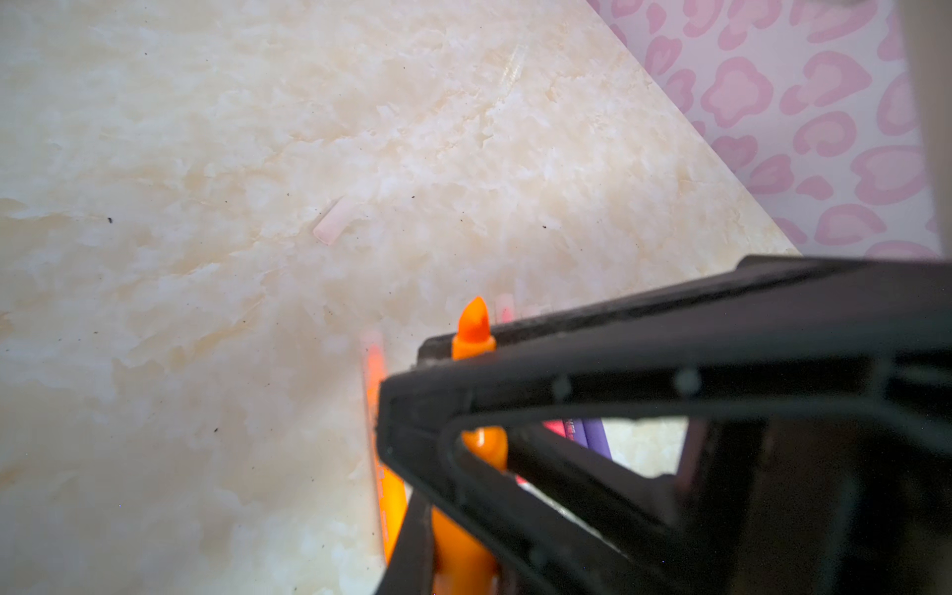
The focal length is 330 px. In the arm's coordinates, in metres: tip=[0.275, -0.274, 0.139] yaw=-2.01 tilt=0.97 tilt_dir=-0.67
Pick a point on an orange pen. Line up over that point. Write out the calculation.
Orange pen: at (391, 497)
Going straight down, the gripper lands at: (395, 483)
Offset right in the image ≈ -0.001 m
Offset up in the image ≈ -0.006 m
Image right, in the arm's axes = (cos(yaw), sin(yaw)) = (cos(-2.01), sin(-2.01)) = (-0.425, -0.905)
Image up, in the arm's axes = (-sin(yaw), cos(yaw)) = (0.905, -0.425)
Move = offset right * image right + offset up * image up = -0.001 * (-0.425, -0.905) + (-0.006) * (0.905, -0.425) = (-0.005, 0.003) m
New position = tip + move = (0.275, -0.274) + (-0.005, 0.003) = (0.270, -0.271) m
Distance to move = sqrt((-0.005)^2 + 0.003^2) = 0.006 m
Already lined up (within 0.02 m)? 0.006 < 0.02, so yes
